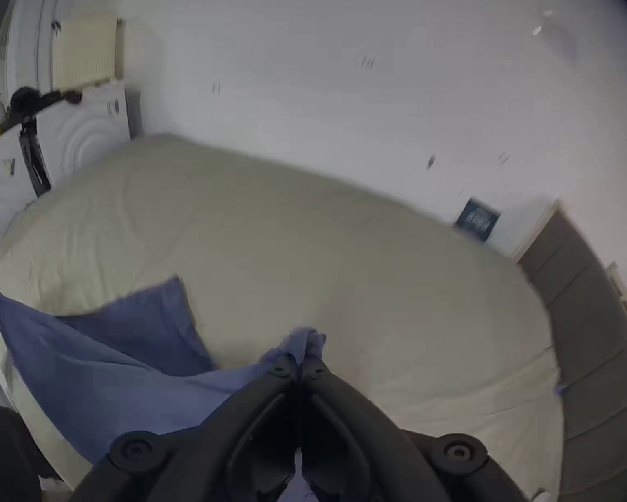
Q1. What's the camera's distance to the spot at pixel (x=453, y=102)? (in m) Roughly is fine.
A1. 0.61

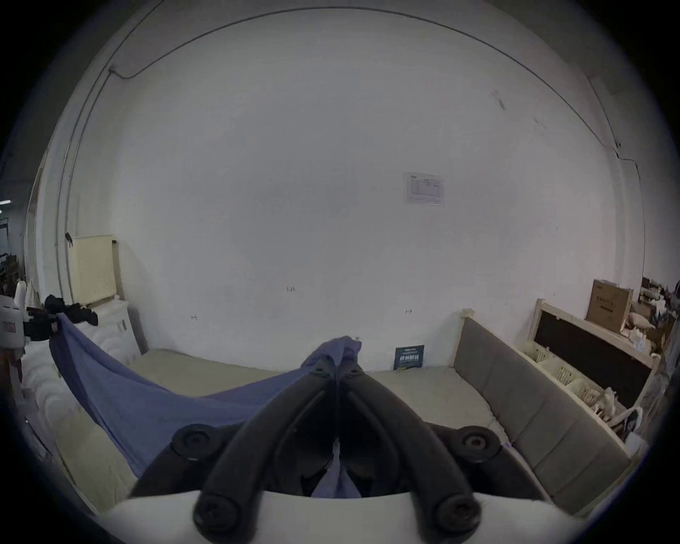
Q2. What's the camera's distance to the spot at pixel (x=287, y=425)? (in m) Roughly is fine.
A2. 0.05

